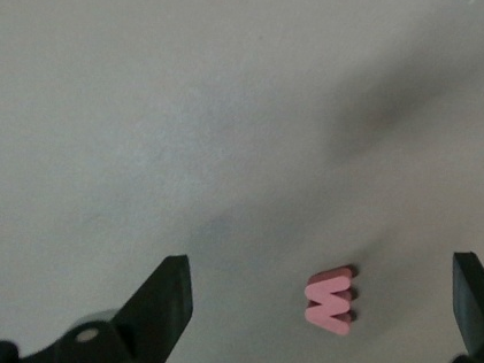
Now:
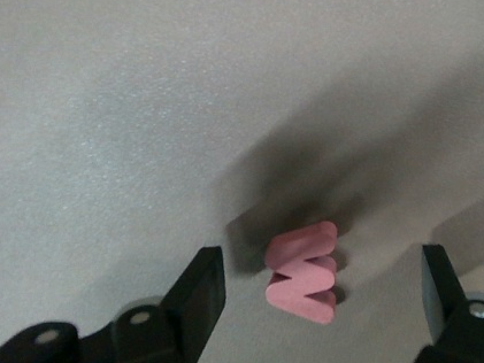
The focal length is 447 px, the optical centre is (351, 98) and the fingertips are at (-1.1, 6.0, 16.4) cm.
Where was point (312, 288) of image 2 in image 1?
[335, 311]
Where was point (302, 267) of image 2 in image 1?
[329, 297]
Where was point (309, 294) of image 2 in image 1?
[333, 315]
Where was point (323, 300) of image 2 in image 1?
[342, 319]
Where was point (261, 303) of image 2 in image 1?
[301, 320]
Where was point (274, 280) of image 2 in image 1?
[310, 306]
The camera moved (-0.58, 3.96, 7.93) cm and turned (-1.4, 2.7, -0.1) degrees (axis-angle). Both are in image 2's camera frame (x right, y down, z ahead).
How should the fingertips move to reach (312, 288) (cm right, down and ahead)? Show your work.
Same point in image 1: (335, 311)
Lens distortion: small, but the parallax is too slight for a reliable depth
Depth ≈ 15.2 cm
Right of the camera = (x − centre x) × depth ÷ focal length = (312 − 351) × 15.2 ÷ 447 = -1.3 cm
Down from the camera = (y − centre y) × depth ÷ focal length = (288 − 98) × 15.2 ÷ 447 = 6.5 cm
Offset = (right, down, depth) − fingertips = (-1.3, 6.5, 15.2) − (-1.1, 6.0, 16.4) = (-0.2, 0.5, -1.2) cm
Is that point where the fingertips would close? yes
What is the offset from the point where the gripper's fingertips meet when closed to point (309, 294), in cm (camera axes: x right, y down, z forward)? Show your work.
Same point in image 1: (333, 315)
Lens distortion: small
Corrected for the turn = (333, 315) rotated by (1.4, -2.7, 0.1) degrees = (312, 302)
Parallax in y = 302 − 294 = 8 px, too small to triangulate
Depth ≈ 15.4 cm
Right of the camera = (x − centre x) × depth ÷ focal length = (309 − 351) × 15.4 ÷ 447 = -1.4 cm
Down from the camera = (y − centre y) × depth ÷ focal length = (294 − 98) × 15.4 ÷ 447 = 6.8 cm
Offset = (right, down, depth) − fingertips = (-1.4, 6.8, 15.4) − (-1.1, 6.0, 16.4) = (-0.3, 0.8, -1.0) cm
Is that point where the fingertips would close? yes
